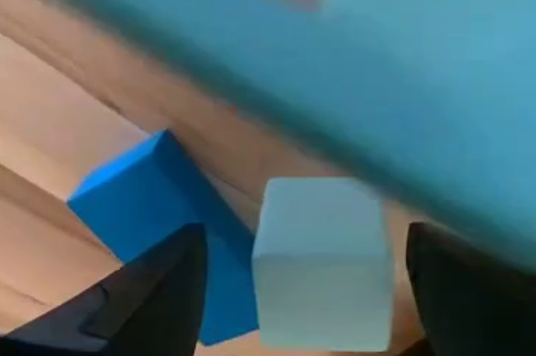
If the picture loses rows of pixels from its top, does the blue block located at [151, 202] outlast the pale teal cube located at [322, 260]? no
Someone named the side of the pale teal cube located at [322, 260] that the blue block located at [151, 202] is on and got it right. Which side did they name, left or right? left
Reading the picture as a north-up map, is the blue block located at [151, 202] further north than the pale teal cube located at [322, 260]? yes
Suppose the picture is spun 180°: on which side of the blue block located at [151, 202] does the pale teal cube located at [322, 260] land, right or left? left
